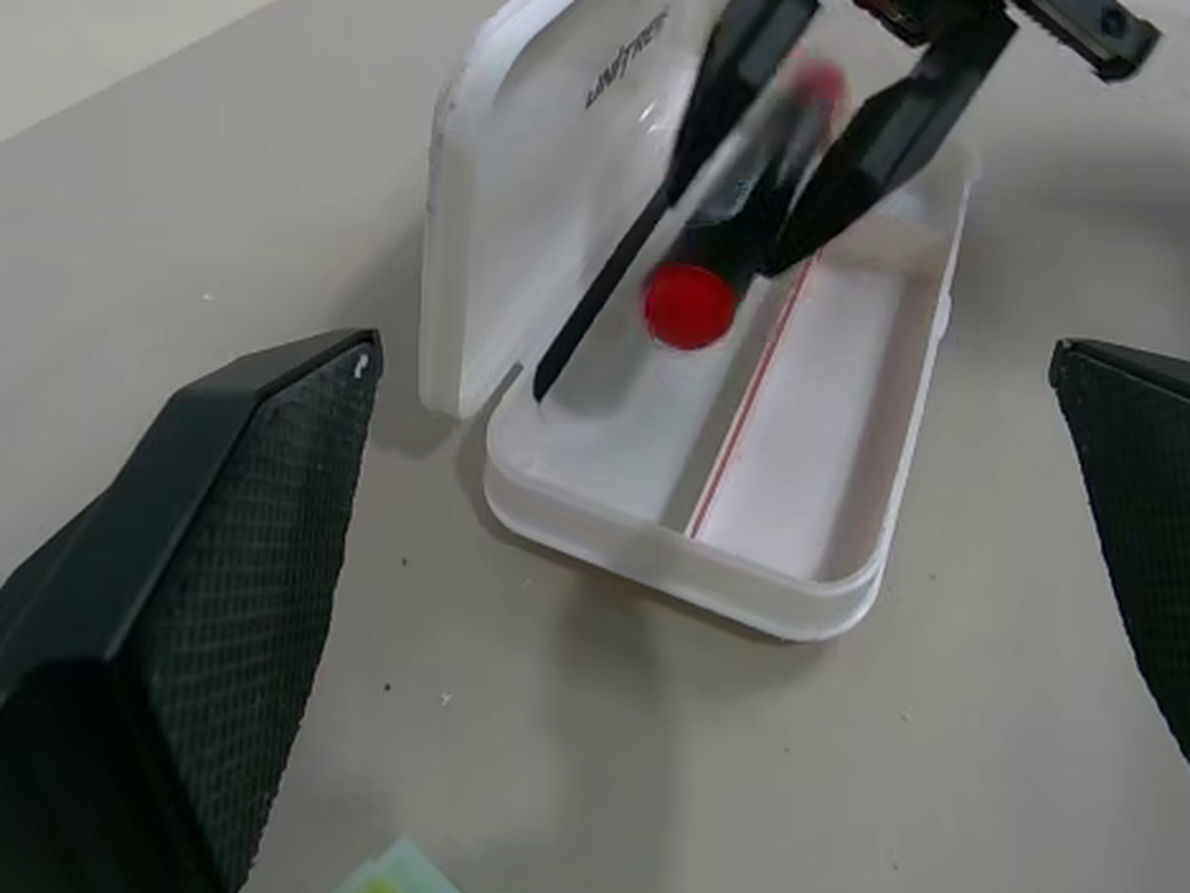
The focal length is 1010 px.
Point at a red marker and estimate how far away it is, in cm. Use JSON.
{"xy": [696, 287], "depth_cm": 20.3}
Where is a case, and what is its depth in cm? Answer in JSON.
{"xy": [732, 478], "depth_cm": 22.4}
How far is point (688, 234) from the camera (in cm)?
21.3
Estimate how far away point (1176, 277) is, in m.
0.303
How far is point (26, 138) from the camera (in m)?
0.297
